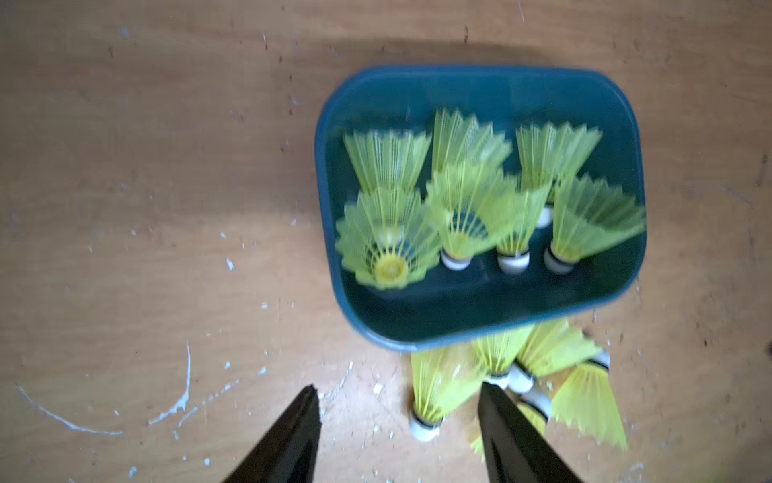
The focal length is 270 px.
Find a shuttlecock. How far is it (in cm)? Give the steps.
Pixel: (599, 215)
Opposite edges: (564, 180), (602, 250)
Size in pixels = √((602 - 564)² + (250 - 180)²) = 80 px
True size ≈ 5.9 cm
Distance = focal length × true size / size in pixels = 270 × 5.9 / 80 = 19.9 cm
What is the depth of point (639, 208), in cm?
20.4
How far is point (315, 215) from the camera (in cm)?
21.6
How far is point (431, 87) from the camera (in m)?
0.19
